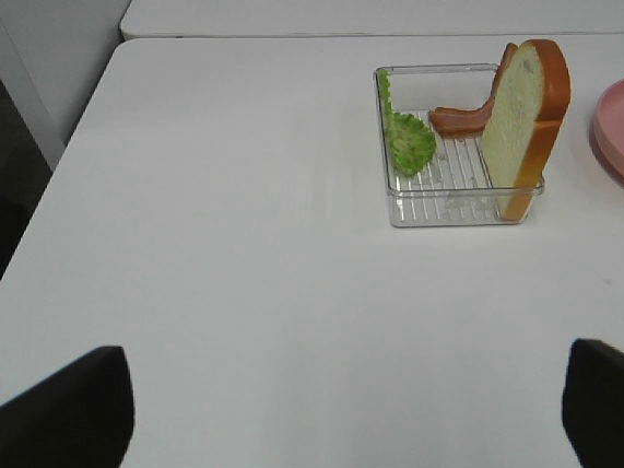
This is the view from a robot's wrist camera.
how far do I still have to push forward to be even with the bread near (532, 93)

0.331 m

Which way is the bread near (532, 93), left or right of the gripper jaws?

right

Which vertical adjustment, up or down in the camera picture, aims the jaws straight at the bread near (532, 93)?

up

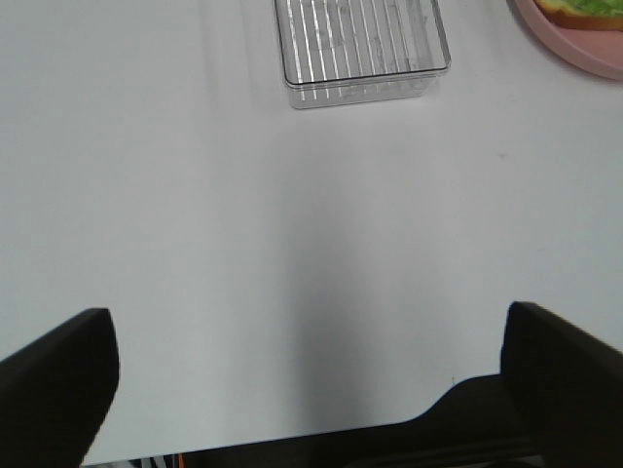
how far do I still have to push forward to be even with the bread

0.347 m

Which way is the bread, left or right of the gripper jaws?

right

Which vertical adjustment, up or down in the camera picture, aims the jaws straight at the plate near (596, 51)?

up

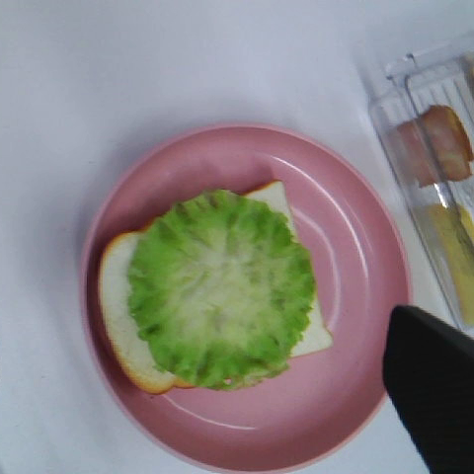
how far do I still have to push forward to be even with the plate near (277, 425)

0.141 m

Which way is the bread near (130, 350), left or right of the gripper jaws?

left

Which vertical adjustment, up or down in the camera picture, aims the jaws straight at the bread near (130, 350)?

down

